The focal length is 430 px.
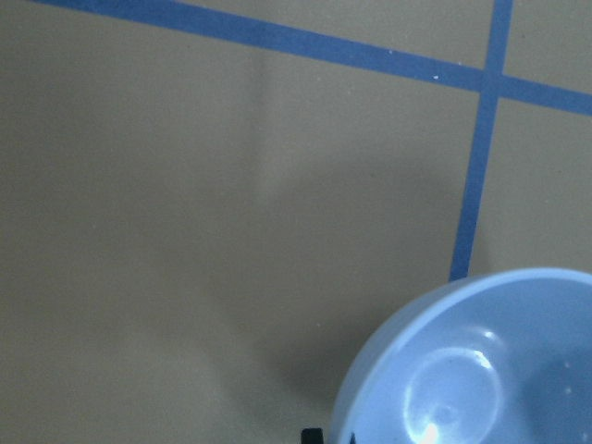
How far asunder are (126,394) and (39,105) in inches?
4.39

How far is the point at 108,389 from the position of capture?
166 millimetres

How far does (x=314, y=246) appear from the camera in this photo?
180 millimetres

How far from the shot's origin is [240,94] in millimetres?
163

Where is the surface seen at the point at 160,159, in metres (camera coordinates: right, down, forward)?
(-0.050, -0.024, 0.159)

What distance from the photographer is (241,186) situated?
16.8 cm

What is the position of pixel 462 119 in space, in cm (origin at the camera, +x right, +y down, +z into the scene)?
(7.4, -4.6, 19.0)

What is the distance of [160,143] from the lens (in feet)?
0.52

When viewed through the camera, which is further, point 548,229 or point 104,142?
point 548,229

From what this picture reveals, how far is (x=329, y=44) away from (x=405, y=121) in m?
0.04

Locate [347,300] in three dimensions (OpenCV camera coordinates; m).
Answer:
(0.022, 0.033, 0.188)

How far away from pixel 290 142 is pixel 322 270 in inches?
2.16

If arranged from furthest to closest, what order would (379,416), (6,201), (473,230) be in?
(473,230)
(379,416)
(6,201)

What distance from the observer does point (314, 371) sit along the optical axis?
18.9cm

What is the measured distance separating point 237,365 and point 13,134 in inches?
4.70

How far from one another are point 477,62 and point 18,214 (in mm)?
193

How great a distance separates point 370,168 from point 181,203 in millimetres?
79

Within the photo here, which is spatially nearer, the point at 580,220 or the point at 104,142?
the point at 104,142

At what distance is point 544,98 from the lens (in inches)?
7.87

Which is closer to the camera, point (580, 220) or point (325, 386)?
point (325, 386)

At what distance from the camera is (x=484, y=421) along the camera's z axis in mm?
186

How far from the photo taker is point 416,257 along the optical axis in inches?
7.62

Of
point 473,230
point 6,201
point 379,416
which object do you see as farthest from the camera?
point 473,230
